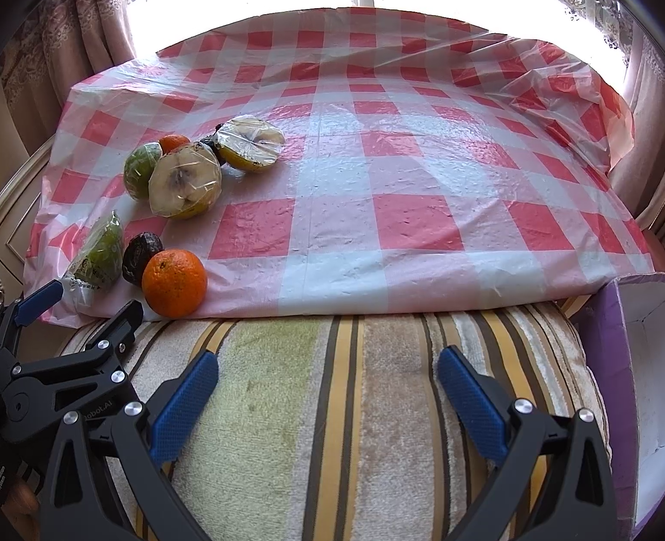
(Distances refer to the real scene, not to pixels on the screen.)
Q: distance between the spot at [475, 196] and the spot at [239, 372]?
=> About 0.205 m.
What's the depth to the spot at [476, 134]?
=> I'd estimate 0.258 m.
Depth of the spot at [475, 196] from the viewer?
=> I'd estimate 0.186 m.
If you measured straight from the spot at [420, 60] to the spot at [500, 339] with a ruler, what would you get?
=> My estimate is 0.568 m.
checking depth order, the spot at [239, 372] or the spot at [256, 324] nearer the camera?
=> Pretty sure it's the spot at [239, 372].
